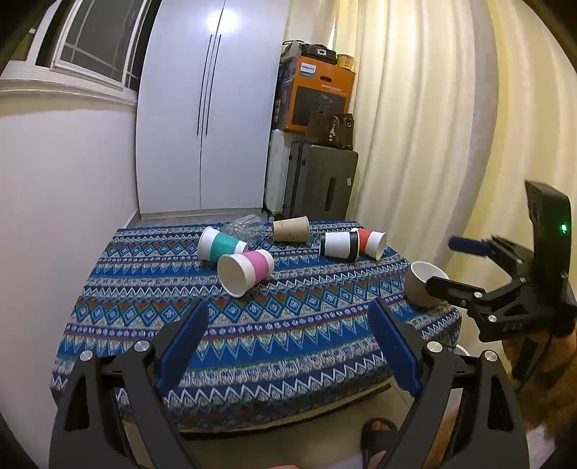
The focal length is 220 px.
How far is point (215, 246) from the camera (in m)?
0.427
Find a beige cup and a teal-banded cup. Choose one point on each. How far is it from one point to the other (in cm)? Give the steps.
Beige cup: at (289, 230), depth ≈ 55.5 cm
Teal-banded cup: at (215, 243), depth ≈ 42.8 cm
Gap across the image ≈ 15.0 cm
Depth gap = 55.5 − 42.8 = 12.7 cm
Straight-line distance = √(gap across the image² + depth gap²) = √(15.0² + 12.7²) = 19.7 cm
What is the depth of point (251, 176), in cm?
164.9
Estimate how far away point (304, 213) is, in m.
1.381
